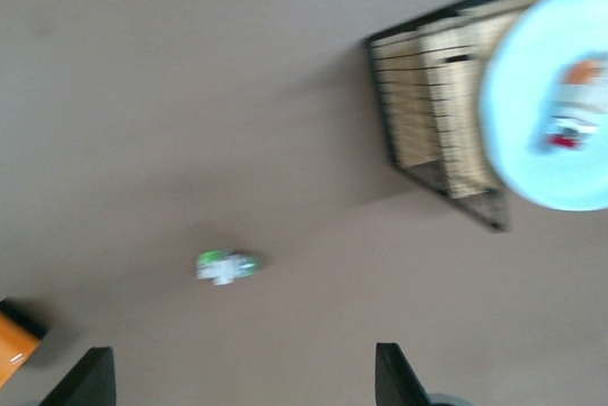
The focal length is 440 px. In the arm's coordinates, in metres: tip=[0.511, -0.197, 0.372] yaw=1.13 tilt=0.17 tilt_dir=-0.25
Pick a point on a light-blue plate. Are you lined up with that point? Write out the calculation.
Light-blue plate: pixel (590, 17)
Where the gripper would land: (255, 159)
Offset right in the image ~ 0.263 m
Offset up in the image ~ 0.138 m
Image right, in the arm's axes = (cos(yaw), sin(yaw)) = (cos(1.13), sin(1.13)) = (0.427, 0.904)
Image up, in the arm's axes = (-sin(yaw), cos(yaw)) = (-0.904, 0.427)
Move = offset right * image right + offset up * image up = 0.263 * (0.427, 0.904) + 0.138 * (-0.904, 0.427) = (-0.012, 0.297) m
Goal = tip + move = (0.511, -0.197) + (-0.012, 0.297) = (0.499, 0.100) m
Distance to move = sqrt((-0.012)**2 + 0.297**2) = 0.297 m
Lined up (within 0.02 m)? 0.297 >= 0.02, so no
